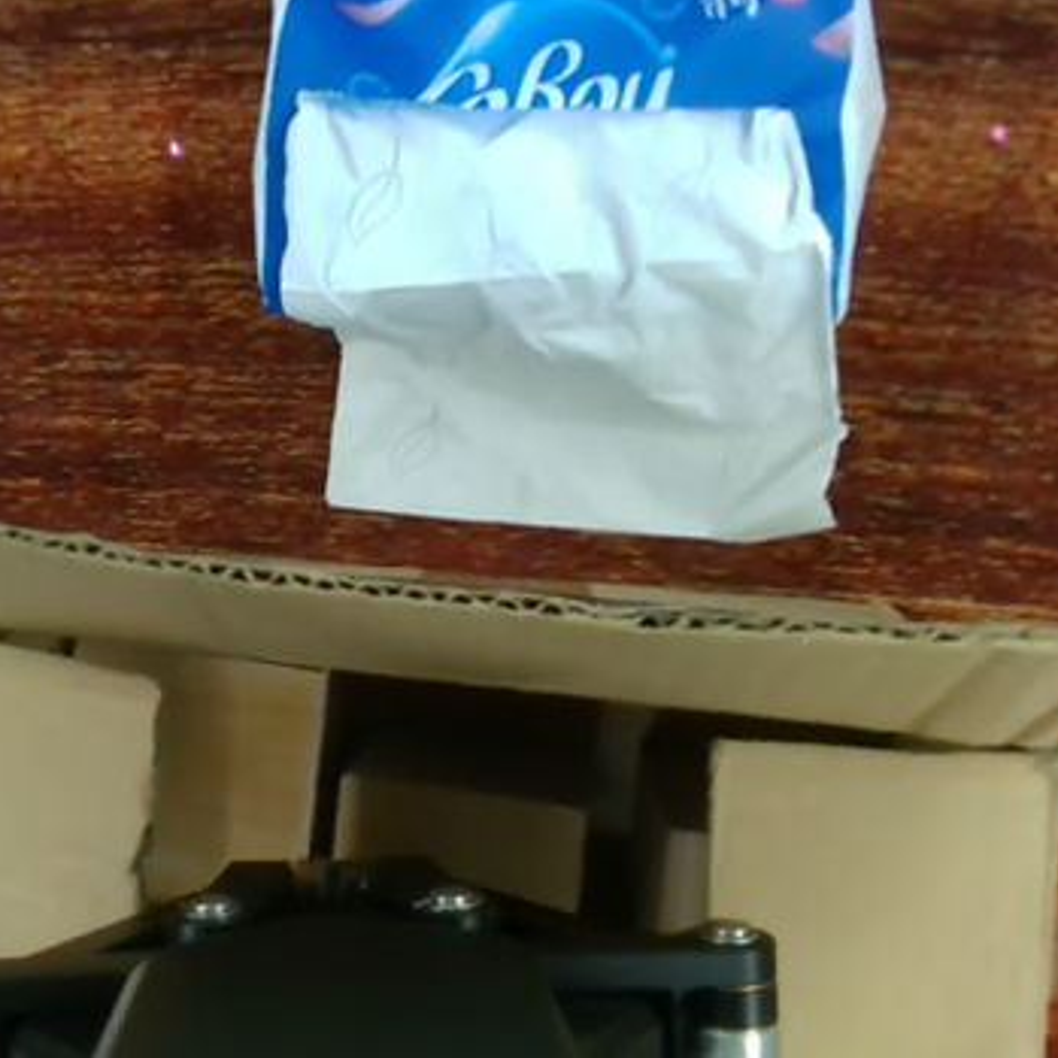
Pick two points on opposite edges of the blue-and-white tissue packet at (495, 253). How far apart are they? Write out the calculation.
Real size ≈ 14.0 cm
Opposite edges: (262, 253), (847, 253)
Size in pixels = 847 − 262 = 585 px
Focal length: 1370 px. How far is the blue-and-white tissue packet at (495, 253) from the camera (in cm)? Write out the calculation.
Depth = focal length × real size ÷ size in pixels = 1370 × 14.0 ÷ 585 = 32.8 cm
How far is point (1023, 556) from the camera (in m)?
0.363
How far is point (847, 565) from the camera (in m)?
0.370
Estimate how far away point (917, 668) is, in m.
0.194
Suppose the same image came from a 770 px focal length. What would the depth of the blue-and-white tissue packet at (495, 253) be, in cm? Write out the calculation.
Depth = focal length × real size ÷ size in pixels = 770 × 14.0 ÷ 585 = 18.4 cm
